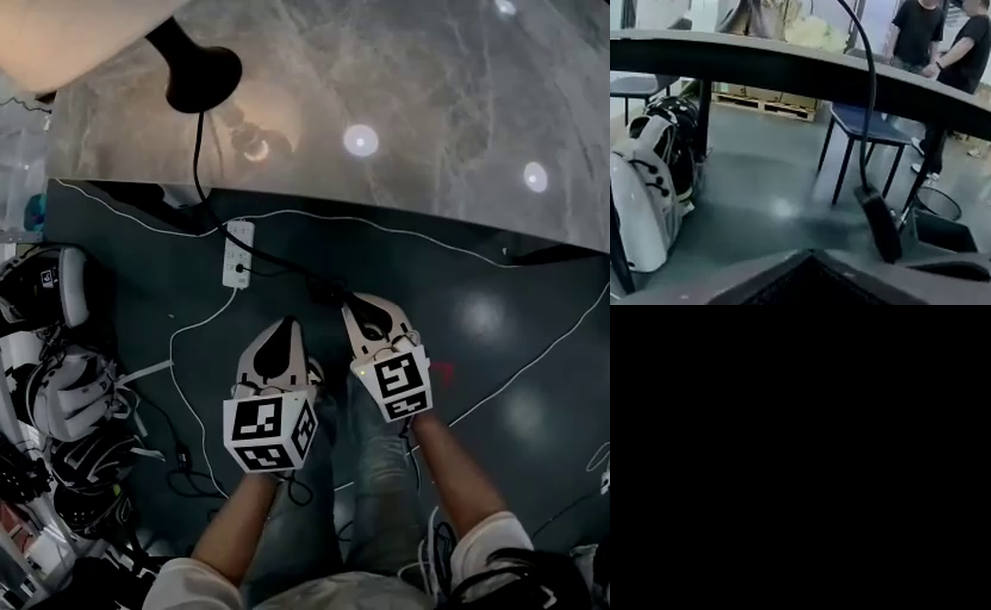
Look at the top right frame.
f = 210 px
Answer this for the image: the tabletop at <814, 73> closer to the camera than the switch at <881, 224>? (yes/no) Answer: no
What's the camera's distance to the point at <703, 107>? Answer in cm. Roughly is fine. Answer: It's roughly 82 centimeters from the lens.
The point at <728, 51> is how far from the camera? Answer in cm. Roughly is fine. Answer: It's about 25 centimeters away.
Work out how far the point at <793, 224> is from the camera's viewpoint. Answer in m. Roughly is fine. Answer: It's about 0.94 meters away.
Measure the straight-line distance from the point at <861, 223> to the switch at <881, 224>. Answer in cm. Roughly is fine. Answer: Approximately 99 centimeters.
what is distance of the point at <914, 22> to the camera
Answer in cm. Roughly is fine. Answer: Depth: 160 centimeters.
